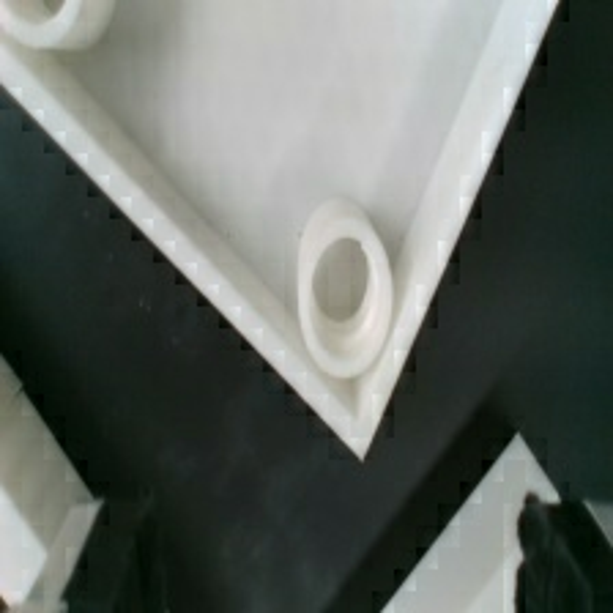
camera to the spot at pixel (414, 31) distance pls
15.9 cm.
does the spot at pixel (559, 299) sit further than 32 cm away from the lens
No.
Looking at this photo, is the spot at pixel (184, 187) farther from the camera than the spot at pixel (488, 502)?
No.
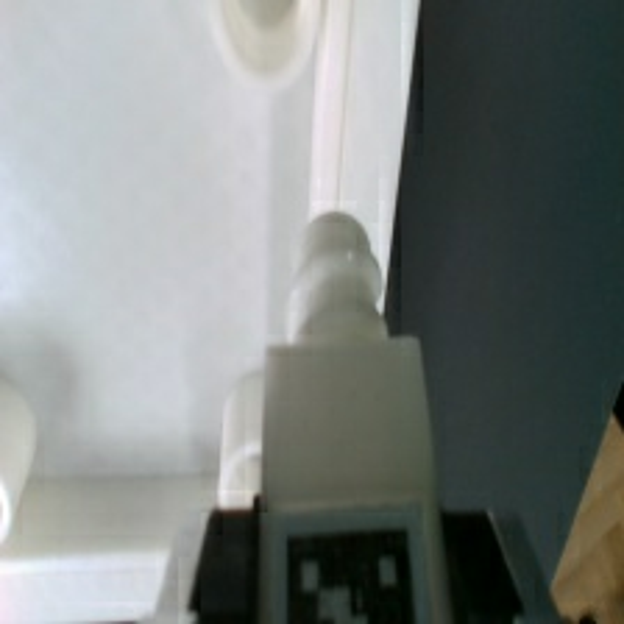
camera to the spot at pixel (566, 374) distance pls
22.9 cm.
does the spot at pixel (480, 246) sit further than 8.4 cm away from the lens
Yes.
